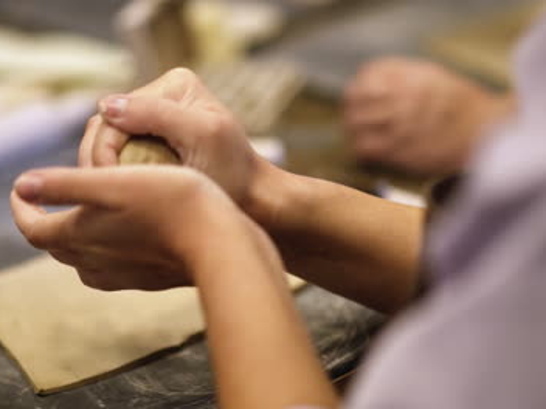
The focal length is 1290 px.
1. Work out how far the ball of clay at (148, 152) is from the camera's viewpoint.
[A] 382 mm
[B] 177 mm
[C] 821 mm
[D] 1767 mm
[C] 821 mm
